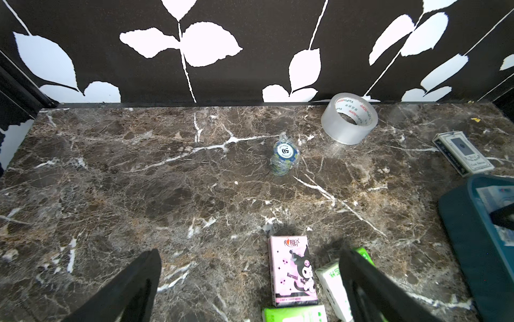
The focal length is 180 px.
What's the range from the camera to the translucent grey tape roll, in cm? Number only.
40.4
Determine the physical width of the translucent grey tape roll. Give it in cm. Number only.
9.4
